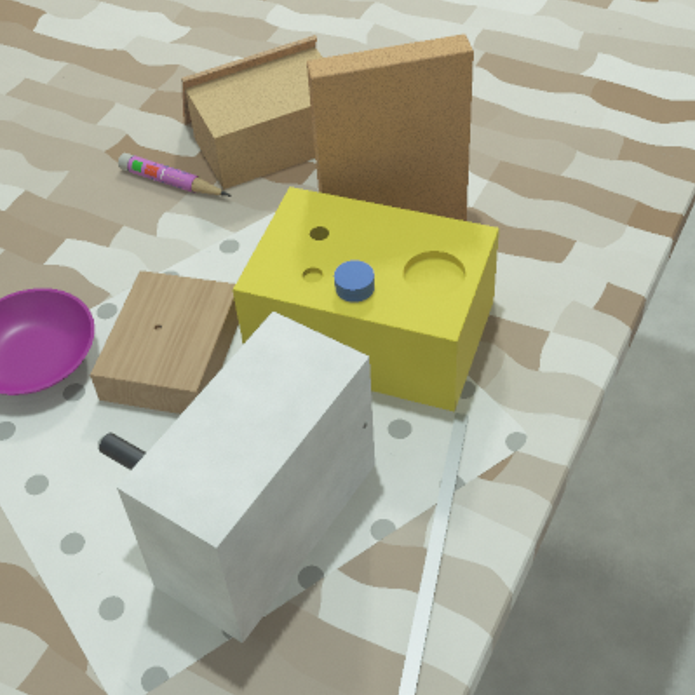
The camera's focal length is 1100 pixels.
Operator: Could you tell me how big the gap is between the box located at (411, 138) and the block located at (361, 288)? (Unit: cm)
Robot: 1.6cm
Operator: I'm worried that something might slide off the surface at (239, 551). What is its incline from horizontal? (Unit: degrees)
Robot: 90°
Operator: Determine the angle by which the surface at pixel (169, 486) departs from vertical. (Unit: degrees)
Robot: 90°
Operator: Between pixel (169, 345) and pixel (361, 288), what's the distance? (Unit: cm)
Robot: 15.4cm
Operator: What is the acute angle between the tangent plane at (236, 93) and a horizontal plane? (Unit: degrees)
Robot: 0°
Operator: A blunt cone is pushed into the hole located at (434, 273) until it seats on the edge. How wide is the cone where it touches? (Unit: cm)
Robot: 4.3cm
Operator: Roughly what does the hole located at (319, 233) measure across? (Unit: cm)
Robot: 1.4cm
